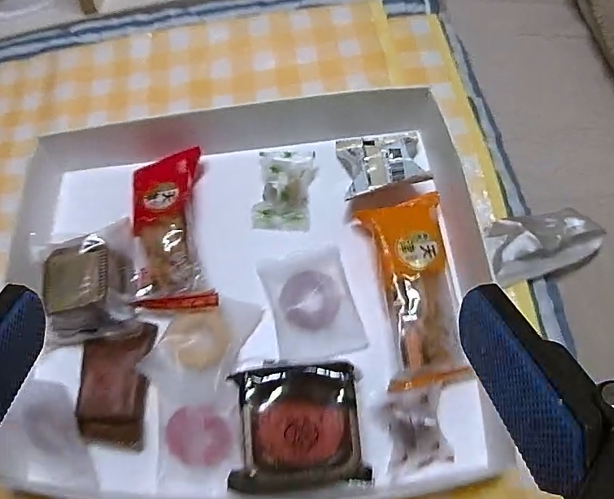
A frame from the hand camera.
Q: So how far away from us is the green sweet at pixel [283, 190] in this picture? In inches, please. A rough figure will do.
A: 15 inches
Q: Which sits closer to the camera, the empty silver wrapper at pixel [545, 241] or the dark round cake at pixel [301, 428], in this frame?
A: the dark round cake
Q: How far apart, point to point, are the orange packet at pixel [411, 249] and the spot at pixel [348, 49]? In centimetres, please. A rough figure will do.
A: 21 centimetres
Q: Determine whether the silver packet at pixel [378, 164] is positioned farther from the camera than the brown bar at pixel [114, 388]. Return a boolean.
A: true
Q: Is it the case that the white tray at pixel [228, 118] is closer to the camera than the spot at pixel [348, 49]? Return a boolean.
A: true
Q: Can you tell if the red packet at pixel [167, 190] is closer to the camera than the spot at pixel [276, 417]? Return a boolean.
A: false
